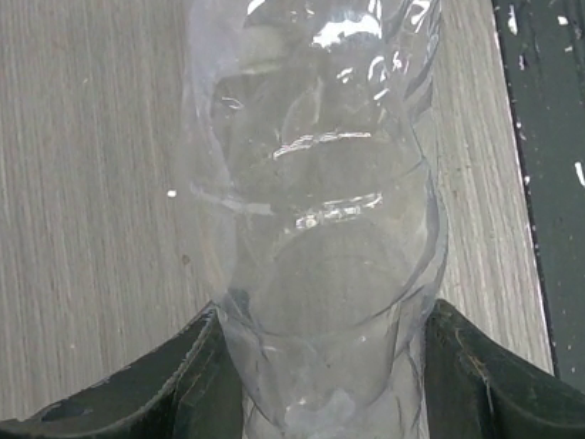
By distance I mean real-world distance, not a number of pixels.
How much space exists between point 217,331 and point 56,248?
0.23 m

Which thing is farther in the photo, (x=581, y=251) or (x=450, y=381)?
(x=581, y=251)

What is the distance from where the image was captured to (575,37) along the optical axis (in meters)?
0.30

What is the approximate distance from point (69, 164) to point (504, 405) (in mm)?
294

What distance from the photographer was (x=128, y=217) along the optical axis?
0.31m

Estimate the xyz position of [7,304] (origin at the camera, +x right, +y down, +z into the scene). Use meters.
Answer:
(-0.151, 0.045, 0.311)

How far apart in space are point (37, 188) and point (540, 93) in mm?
281

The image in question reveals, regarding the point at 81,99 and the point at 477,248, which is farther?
the point at 81,99

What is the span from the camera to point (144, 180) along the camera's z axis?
1.029ft

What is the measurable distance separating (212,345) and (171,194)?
0.21m

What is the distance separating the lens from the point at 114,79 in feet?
1.06

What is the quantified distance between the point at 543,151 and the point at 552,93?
34 millimetres

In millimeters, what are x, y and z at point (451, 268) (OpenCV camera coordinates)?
(85, 26, 290)

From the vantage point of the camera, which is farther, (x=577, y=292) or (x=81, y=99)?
(x=81, y=99)

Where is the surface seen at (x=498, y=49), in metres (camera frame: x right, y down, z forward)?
(0.115, -0.095, 0.306)

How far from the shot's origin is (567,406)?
0.230 ft

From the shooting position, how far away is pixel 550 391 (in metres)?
0.08

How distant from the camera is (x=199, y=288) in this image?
302 millimetres

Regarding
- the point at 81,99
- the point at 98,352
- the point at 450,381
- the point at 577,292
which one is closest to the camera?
the point at 450,381

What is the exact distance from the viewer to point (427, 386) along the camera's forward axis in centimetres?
12.5

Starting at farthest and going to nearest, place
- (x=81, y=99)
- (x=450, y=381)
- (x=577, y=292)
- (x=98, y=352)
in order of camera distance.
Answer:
(x=81, y=99) → (x=98, y=352) → (x=577, y=292) → (x=450, y=381)

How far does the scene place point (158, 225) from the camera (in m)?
0.31

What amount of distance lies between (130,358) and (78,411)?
0.24 metres
